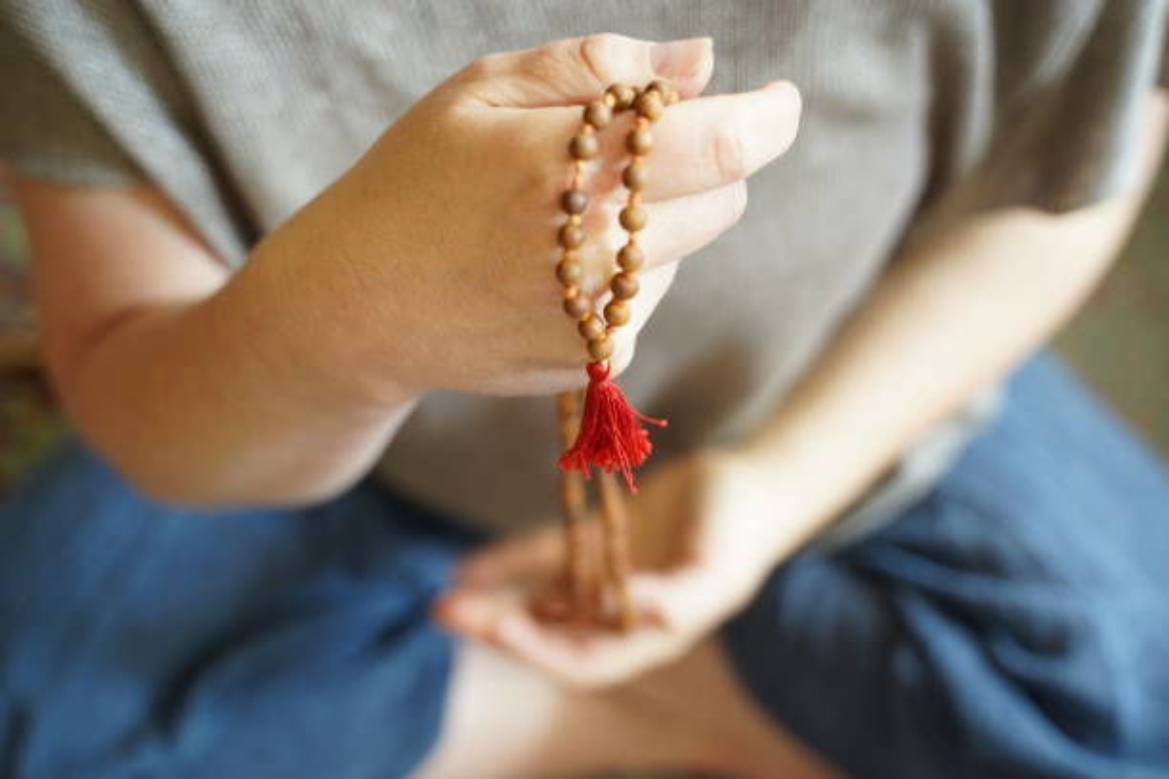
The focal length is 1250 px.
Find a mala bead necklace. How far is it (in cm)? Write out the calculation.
Pixel: (602, 396)
Endpoints: (591, 621), (617, 86)
Size in pixels = sqrt((617 - 591)^2 + (621 - 86)^2) = 536 px
Physical size: about 14.6 cm
Distance from the camera = focal length * physical size / size in pixels = 1250 * 14.6 / 536 = 34.0 cm
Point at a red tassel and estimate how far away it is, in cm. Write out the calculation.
Pixel: (608, 430)
Endpoints: (604, 363), (633, 493)
Size in pixels = sqrt((633 - 604)^2 + (493 - 363)^2) = 133 px
Physical size: about 3.6 cm
Distance from the camera = focal length * physical size / size in pixels = 1250 * 3.6 / 133 = 33.8 cm
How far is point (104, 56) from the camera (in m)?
0.396
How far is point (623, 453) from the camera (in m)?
0.343
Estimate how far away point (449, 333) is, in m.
0.341
